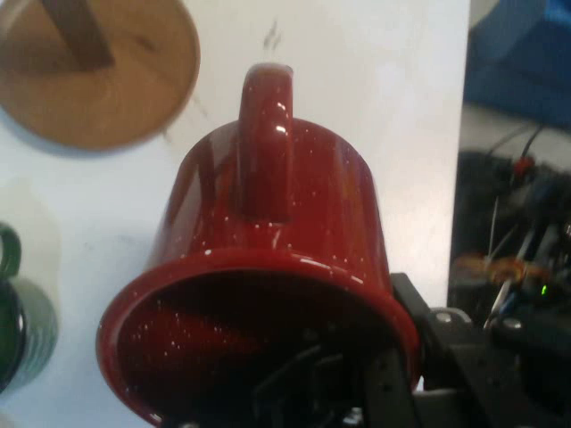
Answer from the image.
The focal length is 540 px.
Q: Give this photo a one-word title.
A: Mug
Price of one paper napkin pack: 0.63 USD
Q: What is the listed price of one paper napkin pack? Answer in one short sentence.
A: The listed price is 0.63 USD.
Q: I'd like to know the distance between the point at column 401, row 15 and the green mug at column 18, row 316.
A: Approx. 0.339 metres.
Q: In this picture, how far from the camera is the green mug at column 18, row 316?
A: Approx. 0.291 metres.
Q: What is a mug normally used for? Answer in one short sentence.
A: A mug is normally used for drinking hot drinks such as coffee or tea.
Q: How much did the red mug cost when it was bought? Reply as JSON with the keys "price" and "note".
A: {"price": null, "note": "The photo does not show what the mug cost."}
